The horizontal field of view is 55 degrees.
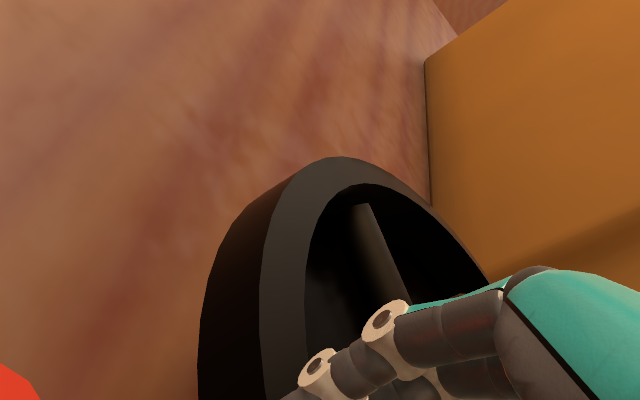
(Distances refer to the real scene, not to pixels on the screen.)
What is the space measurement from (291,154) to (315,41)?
0.500 ft

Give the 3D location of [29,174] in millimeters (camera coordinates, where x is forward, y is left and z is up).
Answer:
(203, 97, 9)

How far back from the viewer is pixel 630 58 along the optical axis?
17.50 inches

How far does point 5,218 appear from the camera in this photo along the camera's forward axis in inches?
7.43

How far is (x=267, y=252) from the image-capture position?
14.7cm

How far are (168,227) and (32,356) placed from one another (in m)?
0.080

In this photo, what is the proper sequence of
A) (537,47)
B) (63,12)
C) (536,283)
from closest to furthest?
(536,283) < (63,12) < (537,47)

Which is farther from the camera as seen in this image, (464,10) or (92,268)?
(464,10)

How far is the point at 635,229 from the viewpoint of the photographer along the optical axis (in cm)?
34.6

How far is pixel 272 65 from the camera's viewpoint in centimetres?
39.1

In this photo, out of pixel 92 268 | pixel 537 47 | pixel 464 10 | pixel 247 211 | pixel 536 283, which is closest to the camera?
pixel 536 283

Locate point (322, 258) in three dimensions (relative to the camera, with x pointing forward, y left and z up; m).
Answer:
(0.207, -0.001, -0.020)

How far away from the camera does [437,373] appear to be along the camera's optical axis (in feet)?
0.372

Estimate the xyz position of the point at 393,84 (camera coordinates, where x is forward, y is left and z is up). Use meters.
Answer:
(0.583, -0.070, 0.110)

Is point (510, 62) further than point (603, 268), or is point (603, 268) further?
point (510, 62)

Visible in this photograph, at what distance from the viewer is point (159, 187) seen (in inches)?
9.89

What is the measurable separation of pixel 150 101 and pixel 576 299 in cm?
23.4

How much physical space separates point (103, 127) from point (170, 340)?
3.49 inches

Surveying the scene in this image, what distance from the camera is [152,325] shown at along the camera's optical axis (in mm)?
214

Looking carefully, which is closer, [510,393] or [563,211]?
[510,393]

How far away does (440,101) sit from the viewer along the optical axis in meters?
0.609

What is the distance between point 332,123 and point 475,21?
208.0cm

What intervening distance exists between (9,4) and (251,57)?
16.0cm
